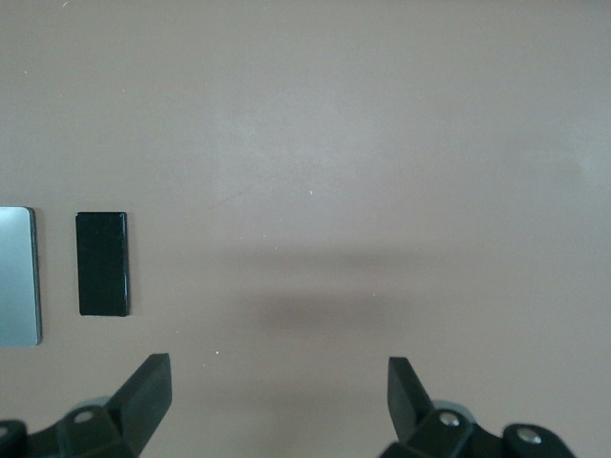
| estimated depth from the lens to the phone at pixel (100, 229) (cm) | 54.5 |
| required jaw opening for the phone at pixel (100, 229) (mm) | 77 |
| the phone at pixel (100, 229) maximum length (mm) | 157 |
